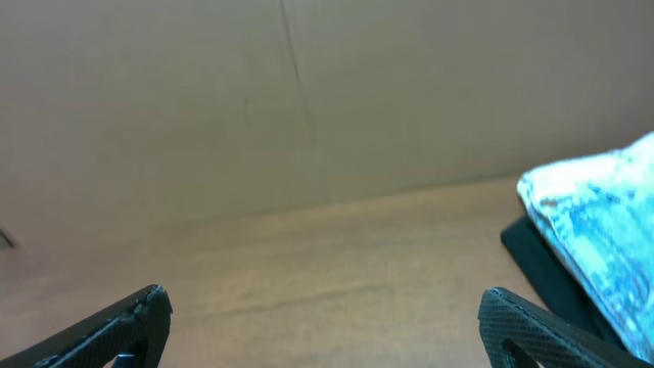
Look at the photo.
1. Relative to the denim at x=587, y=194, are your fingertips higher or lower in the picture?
lower
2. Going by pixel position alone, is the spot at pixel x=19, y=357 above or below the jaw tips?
below
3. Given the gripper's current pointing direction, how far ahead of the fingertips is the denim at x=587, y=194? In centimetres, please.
25.1cm
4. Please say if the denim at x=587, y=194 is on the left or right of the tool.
right
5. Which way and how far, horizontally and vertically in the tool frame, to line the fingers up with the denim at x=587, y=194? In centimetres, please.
right by 28.6cm, then down by 9.0cm
